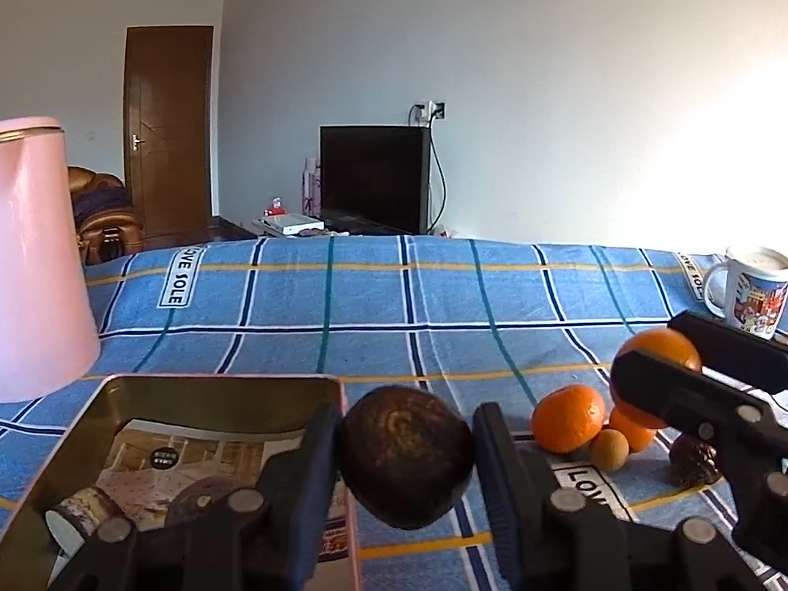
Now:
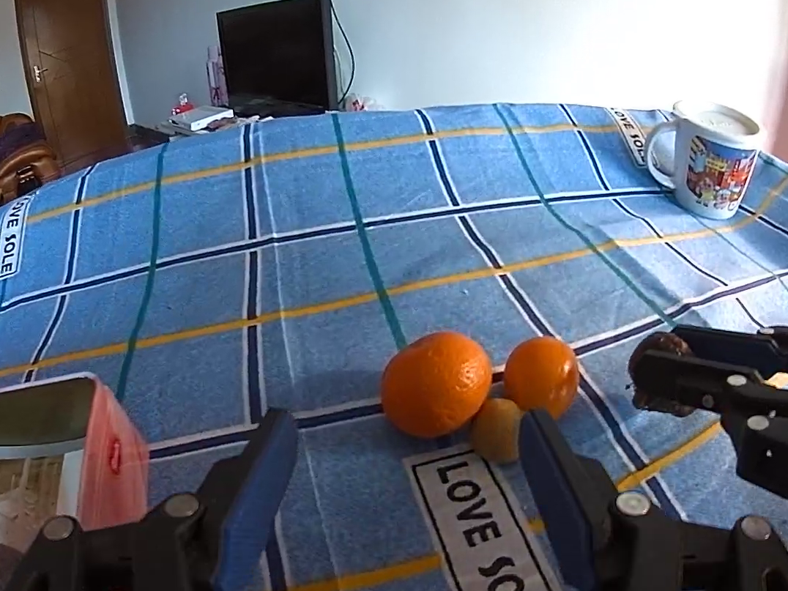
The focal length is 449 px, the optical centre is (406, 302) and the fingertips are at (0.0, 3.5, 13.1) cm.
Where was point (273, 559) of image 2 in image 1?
[461, 515]
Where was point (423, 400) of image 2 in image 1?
[562, 425]
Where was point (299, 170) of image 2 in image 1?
[445, 278]
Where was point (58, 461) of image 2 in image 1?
[258, 446]
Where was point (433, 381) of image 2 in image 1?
[573, 411]
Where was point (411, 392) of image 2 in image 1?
[553, 420]
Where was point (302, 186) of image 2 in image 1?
[448, 291]
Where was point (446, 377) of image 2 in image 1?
[580, 409]
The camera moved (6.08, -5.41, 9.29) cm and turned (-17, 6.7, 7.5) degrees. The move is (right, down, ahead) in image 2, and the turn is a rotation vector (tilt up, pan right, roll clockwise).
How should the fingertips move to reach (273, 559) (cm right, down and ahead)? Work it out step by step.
Match in image 1: (461, 515)
Lens distortion: too large to triangulate
Depth by eye ≈ 14.1 cm
Right of the camera ≈ -4.9 cm
Down from the camera ≈ 9.5 cm
Offset = (right, down, depth) − fingertips = (-4.9, 9.5, 14.1) − (0.0, 3.5, 13.1) = (-4.9, 6.0, 1.0) cm
Between the fingers? no
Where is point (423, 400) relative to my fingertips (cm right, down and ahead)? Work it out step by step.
Match in image 1: (562, 425)
Lens distortion: small
With the camera's turn undone = (562, 425) rotated by (17, -6.7, -7.5) degrees = (507, 271)
Parallax in y = 271 − 400 = -129 px
Pixels from centre = 271 − 302 = -31 px
Depth = (focal length × move down − pixels from centre × move ahead) ÷ parallax = (449 × (-5.41) − (-31) × 9.29) ÷ (-129) = (-2429.09 − (-287.99)) ÷ (-129) = -2141.1 ÷ (-129) = 16.6 cm
Right of the camera = (x − centre x) × depth ÷ focal length = (423 − 406) × 16.6 ÷ 449 = 0.6 cm
Down from the camera = (y − centre y) × depth ÷ focal length = (400 − 302) × 16.6 ÷ 449 = 3.6 cm
Offset = (right, down, depth) − fingertips = (0.6, 3.6, 16.6) − (0.0, 3.5, 13.1) = (0.6, 0.1, 3.5) cm
Between the fingers? no
